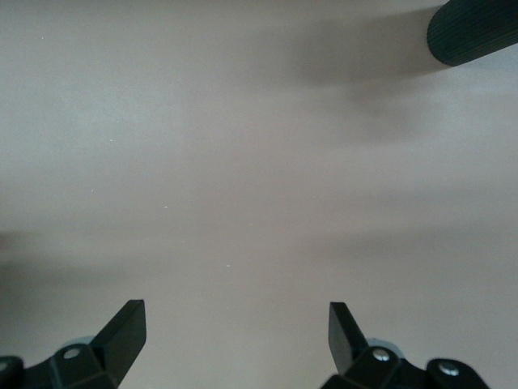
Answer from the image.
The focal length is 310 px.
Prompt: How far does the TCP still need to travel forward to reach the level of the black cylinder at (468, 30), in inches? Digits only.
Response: 10.1

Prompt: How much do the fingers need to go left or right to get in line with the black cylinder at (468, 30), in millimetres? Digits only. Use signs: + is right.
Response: +275

